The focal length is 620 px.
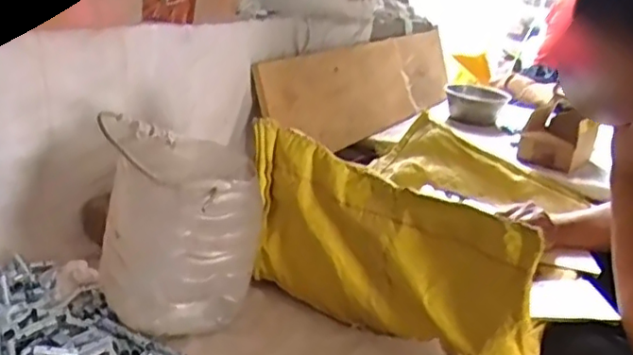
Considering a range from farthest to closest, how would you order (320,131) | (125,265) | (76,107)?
(320,131) → (76,107) → (125,265)

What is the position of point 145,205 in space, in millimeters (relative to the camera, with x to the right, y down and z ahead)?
(-160, 26, 582)

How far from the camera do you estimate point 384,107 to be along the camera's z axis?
119.5cm

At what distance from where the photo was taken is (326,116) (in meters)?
1.049

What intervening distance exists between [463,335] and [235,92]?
491 millimetres

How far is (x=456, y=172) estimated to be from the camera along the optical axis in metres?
1.114

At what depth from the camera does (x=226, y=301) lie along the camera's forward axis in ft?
2.192

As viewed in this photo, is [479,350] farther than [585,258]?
No

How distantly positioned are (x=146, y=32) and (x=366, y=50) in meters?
0.494

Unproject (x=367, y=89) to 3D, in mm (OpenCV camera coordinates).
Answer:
(93, -163, 1153)

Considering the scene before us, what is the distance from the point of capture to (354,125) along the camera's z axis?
110.5cm

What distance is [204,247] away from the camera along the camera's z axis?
0.622m

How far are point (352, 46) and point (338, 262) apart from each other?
0.556 meters

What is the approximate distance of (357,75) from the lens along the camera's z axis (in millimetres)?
1128

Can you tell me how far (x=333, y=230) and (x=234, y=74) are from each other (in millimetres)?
355

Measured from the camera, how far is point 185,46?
812mm

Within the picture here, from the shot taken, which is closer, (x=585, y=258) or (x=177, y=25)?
(x=177, y=25)

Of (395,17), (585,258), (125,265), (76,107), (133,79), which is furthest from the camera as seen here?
(395,17)

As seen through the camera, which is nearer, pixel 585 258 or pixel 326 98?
pixel 585 258

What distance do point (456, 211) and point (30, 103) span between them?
44.1 centimetres

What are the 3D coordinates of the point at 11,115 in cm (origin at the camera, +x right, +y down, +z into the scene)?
(-30.3, -6.2, 62.0)

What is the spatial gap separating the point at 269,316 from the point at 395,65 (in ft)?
2.296

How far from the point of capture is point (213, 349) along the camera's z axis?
63.4 centimetres
